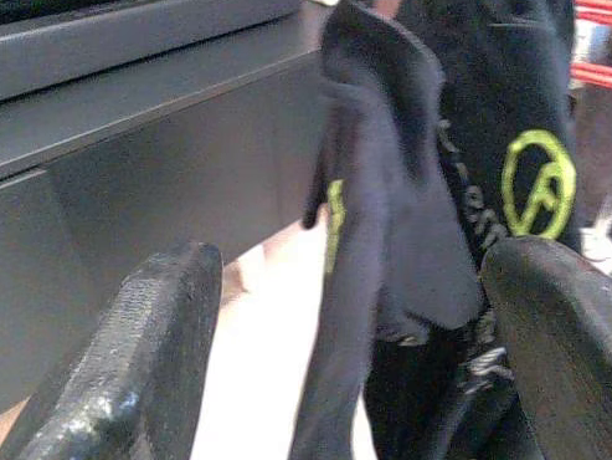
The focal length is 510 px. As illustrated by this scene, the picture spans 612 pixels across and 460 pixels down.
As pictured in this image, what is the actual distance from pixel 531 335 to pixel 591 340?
0.056 ft

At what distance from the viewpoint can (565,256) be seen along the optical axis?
0.079m

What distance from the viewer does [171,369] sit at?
66 mm

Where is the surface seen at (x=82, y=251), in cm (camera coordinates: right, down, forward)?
(-29.9, 2.9, 68.5)

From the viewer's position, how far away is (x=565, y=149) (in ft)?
0.916

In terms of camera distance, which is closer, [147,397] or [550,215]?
[147,397]

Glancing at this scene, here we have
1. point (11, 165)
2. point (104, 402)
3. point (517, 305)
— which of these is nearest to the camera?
point (104, 402)

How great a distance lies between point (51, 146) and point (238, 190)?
309 mm

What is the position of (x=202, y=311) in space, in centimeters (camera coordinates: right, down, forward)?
(-1.6, 1.3, 8.1)

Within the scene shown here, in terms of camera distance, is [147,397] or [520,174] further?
[520,174]

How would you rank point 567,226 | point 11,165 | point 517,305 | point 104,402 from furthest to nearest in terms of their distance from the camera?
point 11,165 → point 567,226 → point 517,305 → point 104,402

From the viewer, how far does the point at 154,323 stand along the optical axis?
6.6 centimetres

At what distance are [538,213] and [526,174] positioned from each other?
24mm

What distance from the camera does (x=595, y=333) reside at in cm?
6.4

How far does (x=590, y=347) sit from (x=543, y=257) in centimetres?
2.0

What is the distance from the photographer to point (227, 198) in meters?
0.830

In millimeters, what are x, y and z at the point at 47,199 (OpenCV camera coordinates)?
(-312, -37, 616)

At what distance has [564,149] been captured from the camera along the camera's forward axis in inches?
11.00

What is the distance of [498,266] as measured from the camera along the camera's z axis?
3.68 inches

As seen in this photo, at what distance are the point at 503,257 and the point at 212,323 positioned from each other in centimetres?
5.5

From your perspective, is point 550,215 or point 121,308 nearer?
point 121,308

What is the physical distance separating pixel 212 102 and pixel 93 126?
0.180 m

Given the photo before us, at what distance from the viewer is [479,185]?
1.030 ft
